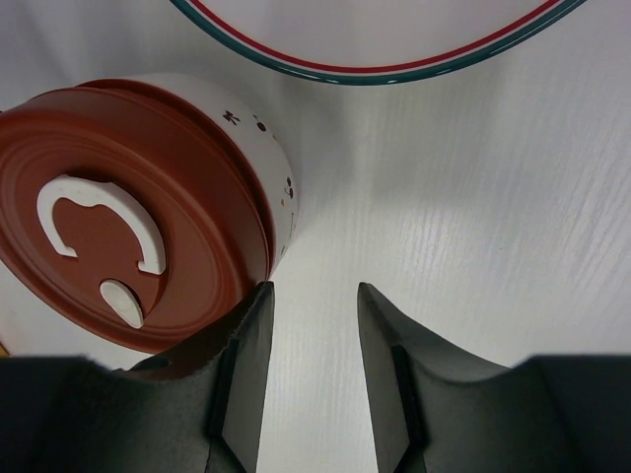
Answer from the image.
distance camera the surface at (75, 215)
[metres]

About 0.133 metres from the camera.

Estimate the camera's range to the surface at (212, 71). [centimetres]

The surface at (212, 71) sits about 16.9 centimetres away.

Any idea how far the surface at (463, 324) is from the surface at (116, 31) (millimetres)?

Just about 217 millimetres.

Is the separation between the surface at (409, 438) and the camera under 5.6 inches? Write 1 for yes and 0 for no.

1

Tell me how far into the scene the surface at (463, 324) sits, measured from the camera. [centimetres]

That's 19.8 centimetres.

